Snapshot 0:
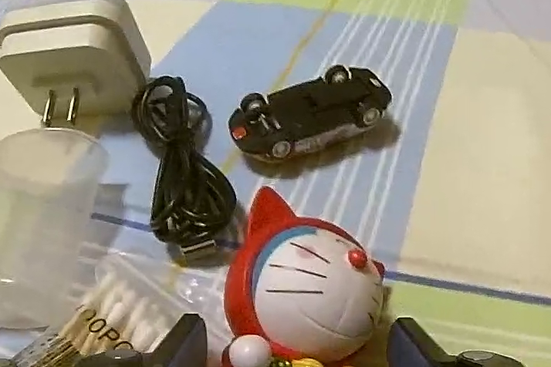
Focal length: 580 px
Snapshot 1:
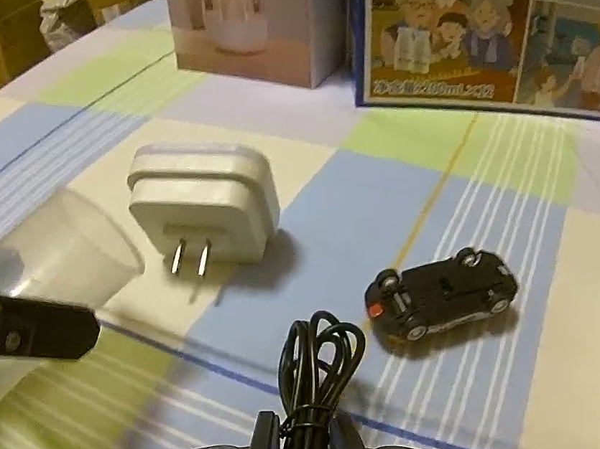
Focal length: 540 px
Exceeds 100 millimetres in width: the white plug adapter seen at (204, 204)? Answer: no
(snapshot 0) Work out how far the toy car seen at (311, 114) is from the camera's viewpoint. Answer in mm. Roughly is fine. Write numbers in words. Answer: two hundred twenty-eight millimetres
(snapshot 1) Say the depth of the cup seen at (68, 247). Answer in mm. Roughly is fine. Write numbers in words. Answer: one hundred seventy-one millimetres
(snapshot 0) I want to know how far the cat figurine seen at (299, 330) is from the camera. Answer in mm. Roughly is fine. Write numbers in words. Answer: one hundred forty-three millimetres
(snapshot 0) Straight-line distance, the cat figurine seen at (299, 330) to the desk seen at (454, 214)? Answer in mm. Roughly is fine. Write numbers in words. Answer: ninety-four millimetres
